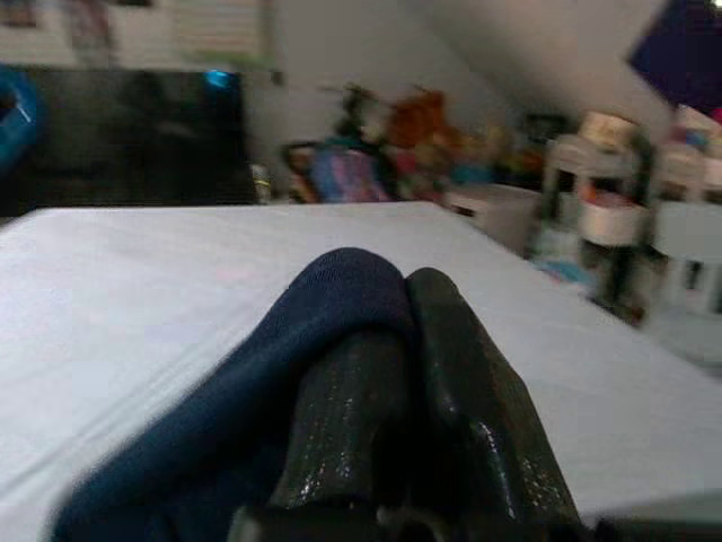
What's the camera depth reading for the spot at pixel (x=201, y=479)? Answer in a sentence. In this image, the depth of the spot at pixel (x=201, y=479) is roughly 0.082 m.
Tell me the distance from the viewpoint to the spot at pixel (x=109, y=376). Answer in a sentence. The distance between the lens and the spot at pixel (x=109, y=376) is 0.340 m.
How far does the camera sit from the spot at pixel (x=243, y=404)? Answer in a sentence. Looking through the camera, the spot at pixel (x=243, y=404) is about 0.070 m away.
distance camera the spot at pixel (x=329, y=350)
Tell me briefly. The depth of the spot at pixel (x=329, y=350) is 0.065 m.
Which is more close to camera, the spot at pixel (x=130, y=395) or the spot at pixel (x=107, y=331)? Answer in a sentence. Of the spot at pixel (x=130, y=395) and the spot at pixel (x=107, y=331), nearest the camera position is the spot at pixel (x=130, y=395).
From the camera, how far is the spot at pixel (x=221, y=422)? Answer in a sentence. By my estimate, the spot at pixel (x=221, y=422) is 0.073 m from the camera.
